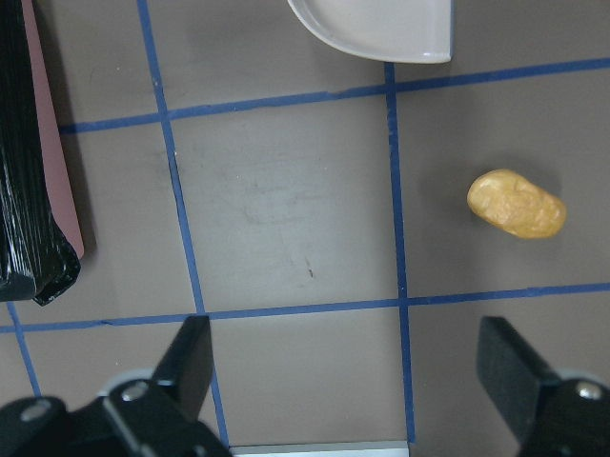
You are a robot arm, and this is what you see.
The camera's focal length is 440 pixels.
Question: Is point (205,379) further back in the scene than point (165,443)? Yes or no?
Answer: Yes.

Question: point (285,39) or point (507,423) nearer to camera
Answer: point (507,423)

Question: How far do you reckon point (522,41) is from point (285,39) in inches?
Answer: 9.3

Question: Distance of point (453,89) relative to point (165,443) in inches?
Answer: 17.4

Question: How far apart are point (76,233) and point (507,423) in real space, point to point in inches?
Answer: 19.4

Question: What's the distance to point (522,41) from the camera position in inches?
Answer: 17.1

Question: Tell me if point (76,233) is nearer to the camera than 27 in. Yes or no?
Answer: Yes.

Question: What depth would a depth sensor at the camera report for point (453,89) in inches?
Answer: 17.6

